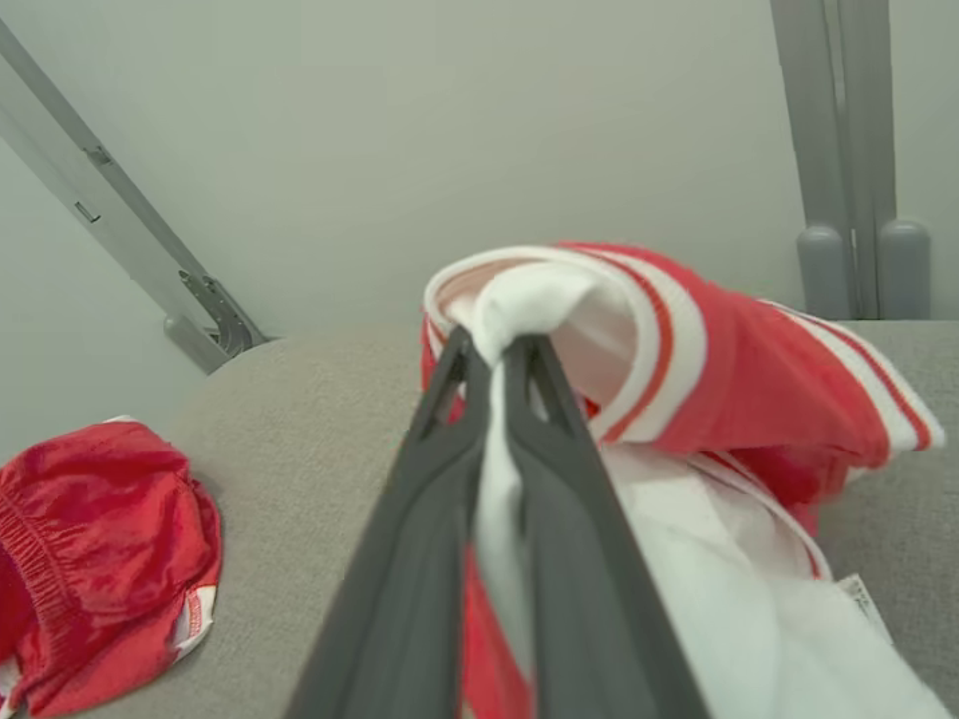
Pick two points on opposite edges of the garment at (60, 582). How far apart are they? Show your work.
True size: about 15.1 cm
Endpoints: (18, 456), (100, 702)
Apparent size = sqrt((100 - 18)^2 + (702 - 456)^2) = 259 px
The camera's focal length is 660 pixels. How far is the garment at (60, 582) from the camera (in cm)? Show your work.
Distance from the camera = focal length * true size / apparent size = 660 * 15.1 / 259 = 38.5 cm
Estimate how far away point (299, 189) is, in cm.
88.4
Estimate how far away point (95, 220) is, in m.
1.019
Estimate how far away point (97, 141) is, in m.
1.003
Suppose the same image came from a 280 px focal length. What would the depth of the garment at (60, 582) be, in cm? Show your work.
Distance from the camera = focal length * true size / apparent size = 280 * 15.1 / 259 = 16.3 cm
